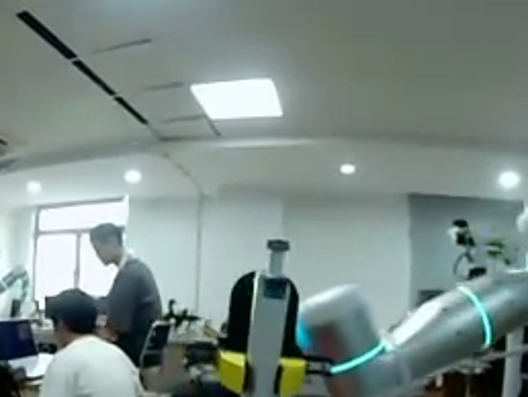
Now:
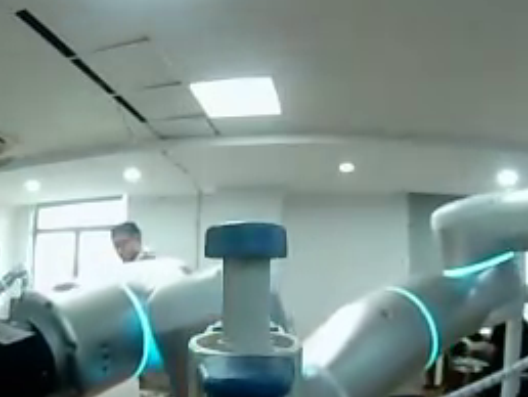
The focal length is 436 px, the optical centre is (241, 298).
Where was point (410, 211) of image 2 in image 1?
[411, 213]
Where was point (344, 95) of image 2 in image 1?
[345, 96]
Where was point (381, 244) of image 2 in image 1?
[383, 245]
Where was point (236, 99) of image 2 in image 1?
[237, 100]
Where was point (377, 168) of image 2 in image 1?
[378, 170]
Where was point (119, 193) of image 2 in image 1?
[120, 195]
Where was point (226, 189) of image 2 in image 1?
[227, 191]
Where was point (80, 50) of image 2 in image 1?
[81, 51]
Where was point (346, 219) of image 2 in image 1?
[348, 221]
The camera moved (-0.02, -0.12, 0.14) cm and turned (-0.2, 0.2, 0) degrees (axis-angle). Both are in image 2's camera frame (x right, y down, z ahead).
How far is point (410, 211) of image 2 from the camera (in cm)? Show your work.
Same point in image 1: (411, 213)
Lens distortion: too large to triangulate
Depth by eye ~ 513.2 cm
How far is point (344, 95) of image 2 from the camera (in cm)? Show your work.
Same point in image 1: (345, 96)
Lens distortion: too large to triangulate
Depth by eye ~ 291.8 cm
